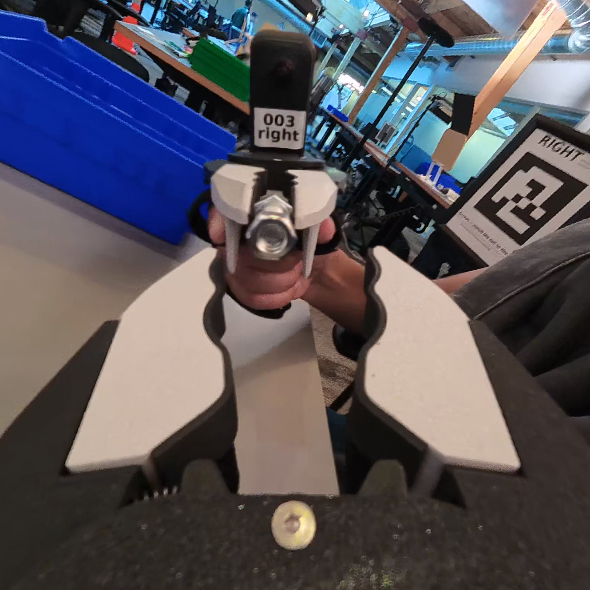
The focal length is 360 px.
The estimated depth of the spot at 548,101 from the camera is 420.1 centimetres.
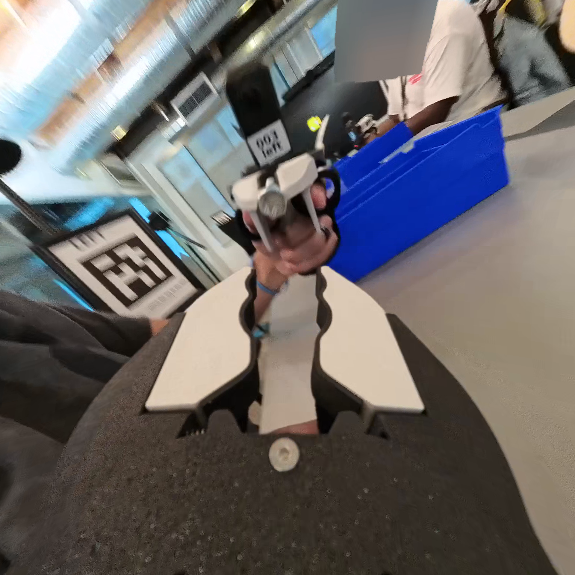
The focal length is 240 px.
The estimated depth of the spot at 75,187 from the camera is 311.1 centimetres.
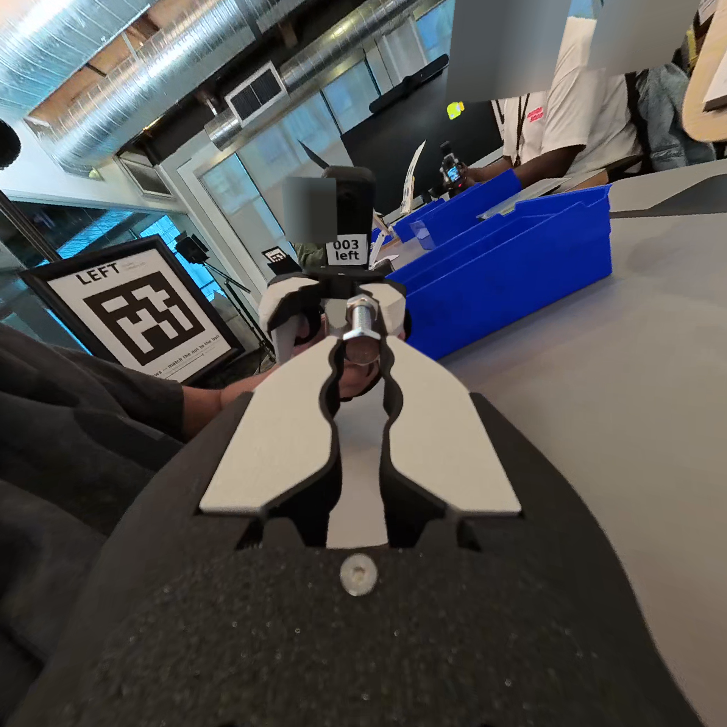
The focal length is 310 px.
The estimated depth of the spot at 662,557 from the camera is 14.5 centimetres.
